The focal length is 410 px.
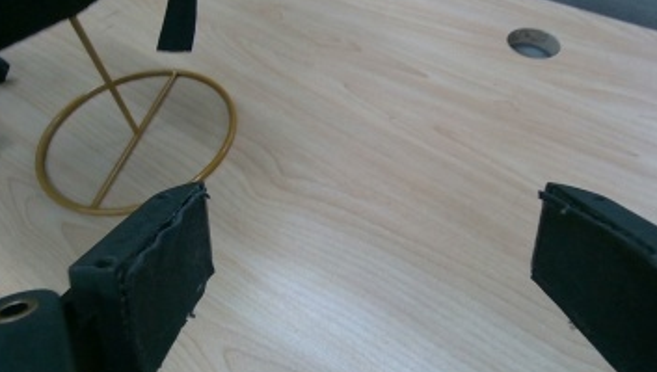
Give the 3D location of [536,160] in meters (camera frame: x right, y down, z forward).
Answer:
(0.157, -0.019, 0.300)

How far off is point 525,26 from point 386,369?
0.36 metres

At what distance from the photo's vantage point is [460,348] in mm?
225

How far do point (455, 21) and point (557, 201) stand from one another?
376 millimetres

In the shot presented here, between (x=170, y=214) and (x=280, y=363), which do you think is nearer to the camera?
(x=170, y=214)

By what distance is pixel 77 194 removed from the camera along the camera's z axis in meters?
0.30

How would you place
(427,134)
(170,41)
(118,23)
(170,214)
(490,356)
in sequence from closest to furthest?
(170,214)
(170,41)
(490,356)
(427,134)
(118,23)

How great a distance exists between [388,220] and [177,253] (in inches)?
8.21

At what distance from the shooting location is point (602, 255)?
75 mm

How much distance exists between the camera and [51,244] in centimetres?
27.7

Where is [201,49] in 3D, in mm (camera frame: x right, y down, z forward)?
(-126, -136, 401)

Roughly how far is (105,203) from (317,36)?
248mm

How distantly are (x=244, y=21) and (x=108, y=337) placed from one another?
0.41m

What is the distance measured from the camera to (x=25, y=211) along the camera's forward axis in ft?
0.96

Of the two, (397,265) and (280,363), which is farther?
(397,265)

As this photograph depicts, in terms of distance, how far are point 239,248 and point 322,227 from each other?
57 millimetres

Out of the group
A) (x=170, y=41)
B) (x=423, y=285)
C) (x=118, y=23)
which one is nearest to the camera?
(x=170, y=41)

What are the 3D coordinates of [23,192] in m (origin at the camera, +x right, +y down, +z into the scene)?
(-0.228, 0.005, 0.304)

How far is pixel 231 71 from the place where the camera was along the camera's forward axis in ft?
1.24

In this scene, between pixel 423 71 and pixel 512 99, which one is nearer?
pixel 512 99

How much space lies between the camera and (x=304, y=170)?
30.5 centimetres

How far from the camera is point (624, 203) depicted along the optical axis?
0.28m

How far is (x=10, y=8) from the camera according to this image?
14.9 cm
